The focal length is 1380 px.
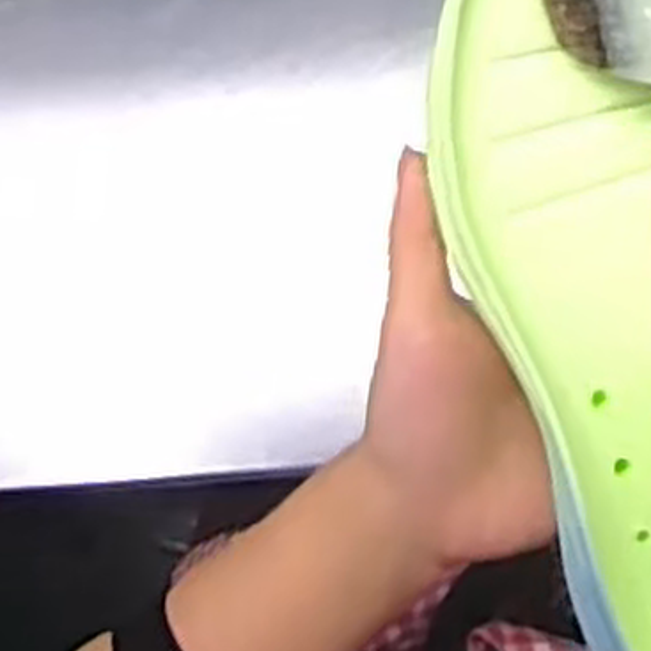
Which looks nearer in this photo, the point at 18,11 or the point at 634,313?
the point at 634,313

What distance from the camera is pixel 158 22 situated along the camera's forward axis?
654 mm

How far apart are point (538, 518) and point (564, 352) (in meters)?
0.055

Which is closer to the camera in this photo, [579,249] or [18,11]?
[579,249]

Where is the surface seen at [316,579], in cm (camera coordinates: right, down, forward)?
(-0.2, 7.8, 42.7)

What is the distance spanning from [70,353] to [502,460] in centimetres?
31.2

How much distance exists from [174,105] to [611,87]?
31.1cm

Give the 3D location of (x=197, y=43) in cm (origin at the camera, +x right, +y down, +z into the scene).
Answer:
(-6.0, -13.4, 65.6)

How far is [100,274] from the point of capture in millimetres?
670

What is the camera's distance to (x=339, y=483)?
42.9cm

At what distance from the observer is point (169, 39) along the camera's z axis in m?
0.655

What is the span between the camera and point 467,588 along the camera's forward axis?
54.2 centimetres

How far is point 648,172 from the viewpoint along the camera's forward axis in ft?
1.312

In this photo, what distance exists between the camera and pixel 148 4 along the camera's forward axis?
2.144 feet

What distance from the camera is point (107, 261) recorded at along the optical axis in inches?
26.36

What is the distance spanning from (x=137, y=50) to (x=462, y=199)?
305mm

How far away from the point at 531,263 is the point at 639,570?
9.6 centimetres

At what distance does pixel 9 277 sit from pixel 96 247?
43 mm

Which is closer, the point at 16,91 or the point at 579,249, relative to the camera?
the point at 579,249

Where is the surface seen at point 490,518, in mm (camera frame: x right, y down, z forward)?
(51, 59, 422)

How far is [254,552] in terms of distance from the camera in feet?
1.438
